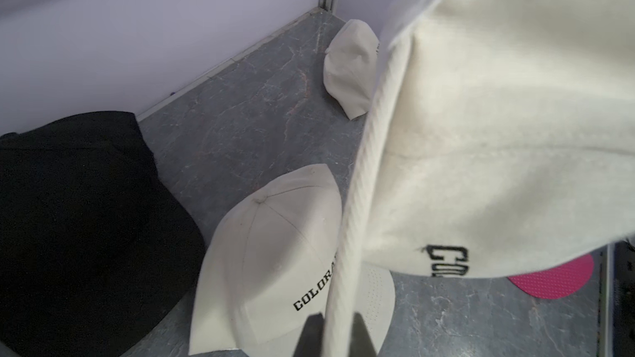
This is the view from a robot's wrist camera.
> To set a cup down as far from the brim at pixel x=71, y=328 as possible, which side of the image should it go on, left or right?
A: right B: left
A
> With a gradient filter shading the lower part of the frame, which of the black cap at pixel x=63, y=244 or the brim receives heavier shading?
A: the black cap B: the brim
B
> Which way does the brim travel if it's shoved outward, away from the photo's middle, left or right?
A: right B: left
B
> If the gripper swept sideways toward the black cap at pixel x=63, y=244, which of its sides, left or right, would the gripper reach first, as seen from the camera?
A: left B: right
B
